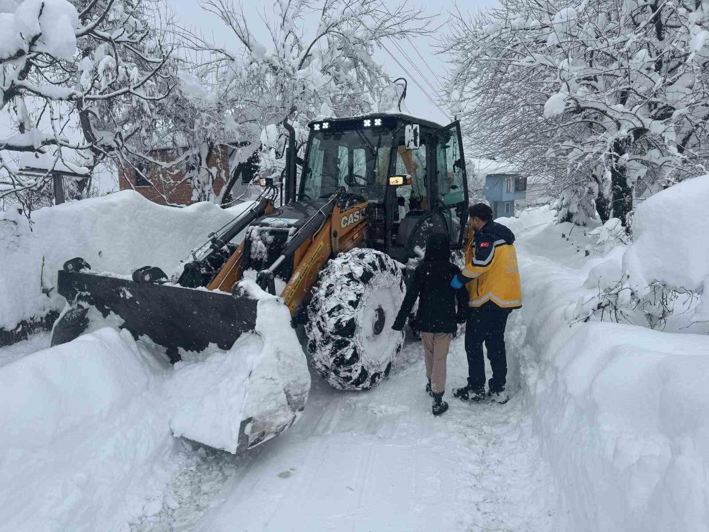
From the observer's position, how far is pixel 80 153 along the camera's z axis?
19.0 feet

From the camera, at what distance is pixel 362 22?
13305mm

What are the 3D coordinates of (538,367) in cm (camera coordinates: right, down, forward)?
(160, 88, 425)

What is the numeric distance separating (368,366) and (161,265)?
344cm

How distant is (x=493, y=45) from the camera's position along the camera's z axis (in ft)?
30.4

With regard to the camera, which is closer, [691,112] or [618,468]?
[618,468]

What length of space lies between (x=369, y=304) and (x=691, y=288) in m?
2.49

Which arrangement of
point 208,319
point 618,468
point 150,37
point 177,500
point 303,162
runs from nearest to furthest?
point 618,468 < point 177,500 < point 208,319 < point 303,162 < point 150,37

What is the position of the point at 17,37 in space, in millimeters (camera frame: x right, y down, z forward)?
(-2716, -1841, 3934)

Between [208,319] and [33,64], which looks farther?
[33,64]

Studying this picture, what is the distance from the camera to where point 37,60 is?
16.7ft

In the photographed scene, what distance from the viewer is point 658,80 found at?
640 cm

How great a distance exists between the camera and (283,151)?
5727 millimetres

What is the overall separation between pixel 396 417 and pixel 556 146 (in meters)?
5.87

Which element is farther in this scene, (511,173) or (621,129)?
(511,173)

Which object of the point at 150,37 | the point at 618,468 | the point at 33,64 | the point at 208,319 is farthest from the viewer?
the point at 150,37

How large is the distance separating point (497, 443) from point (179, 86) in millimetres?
9669

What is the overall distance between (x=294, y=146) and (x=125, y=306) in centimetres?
252

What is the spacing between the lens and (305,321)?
177 inches

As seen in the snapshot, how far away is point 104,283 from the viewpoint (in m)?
4.42

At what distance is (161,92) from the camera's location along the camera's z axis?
10922 millimetres

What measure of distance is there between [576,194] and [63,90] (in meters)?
9.88

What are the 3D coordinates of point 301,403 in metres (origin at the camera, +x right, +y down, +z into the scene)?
(-0.39, 1.02, 3.62)
